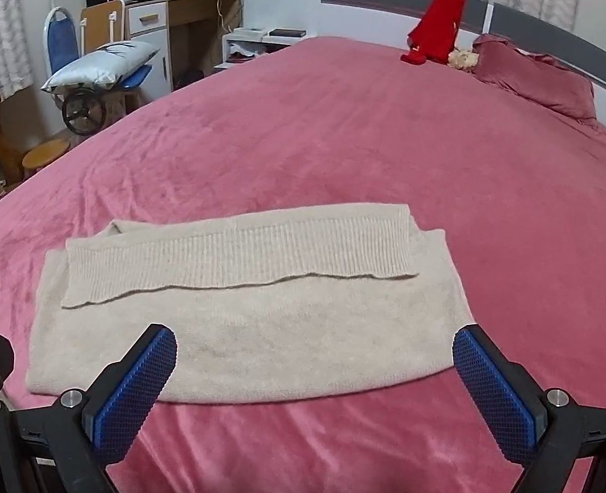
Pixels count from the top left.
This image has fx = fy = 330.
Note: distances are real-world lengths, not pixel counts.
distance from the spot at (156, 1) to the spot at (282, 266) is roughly 186 centimeters
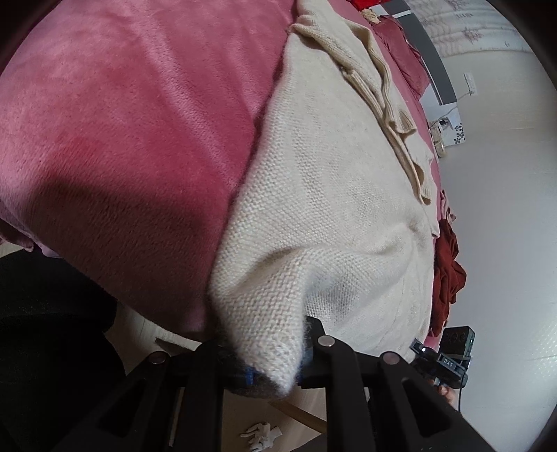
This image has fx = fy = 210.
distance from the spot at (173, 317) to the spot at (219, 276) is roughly 3 centimeters
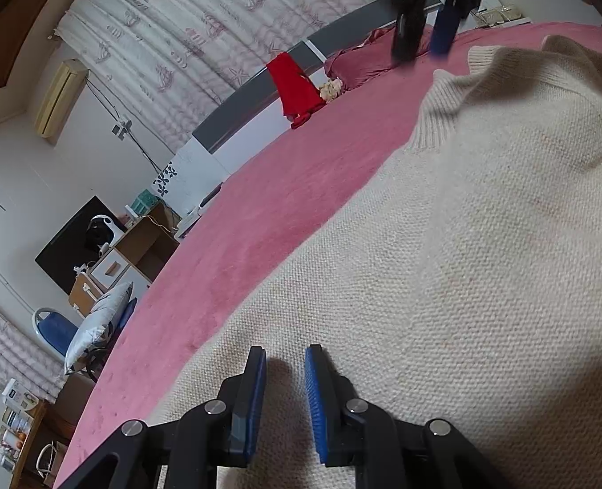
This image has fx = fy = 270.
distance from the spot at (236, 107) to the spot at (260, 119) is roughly 19 centimeters
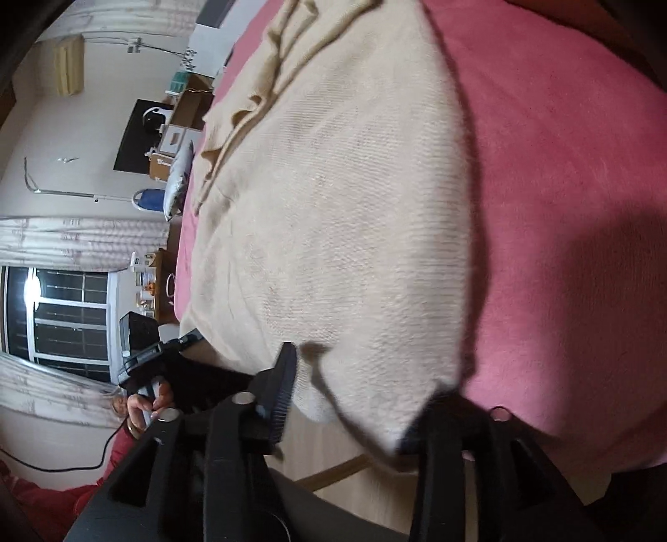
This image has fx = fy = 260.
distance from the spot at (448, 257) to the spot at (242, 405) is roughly 9 centimeters
